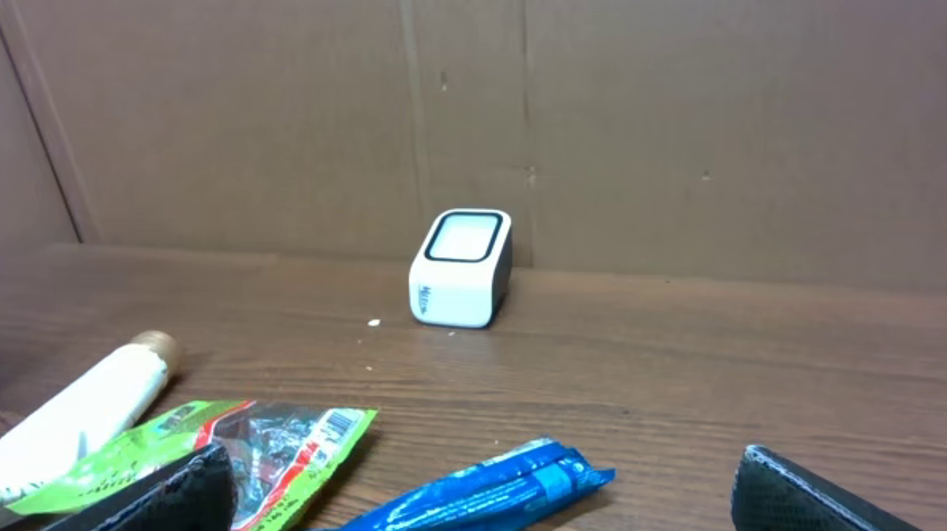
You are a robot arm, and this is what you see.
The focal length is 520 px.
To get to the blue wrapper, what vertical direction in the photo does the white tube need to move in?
down

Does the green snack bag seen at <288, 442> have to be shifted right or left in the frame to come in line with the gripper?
right

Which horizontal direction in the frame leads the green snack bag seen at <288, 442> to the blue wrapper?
right

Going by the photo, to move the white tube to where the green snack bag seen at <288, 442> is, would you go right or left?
right

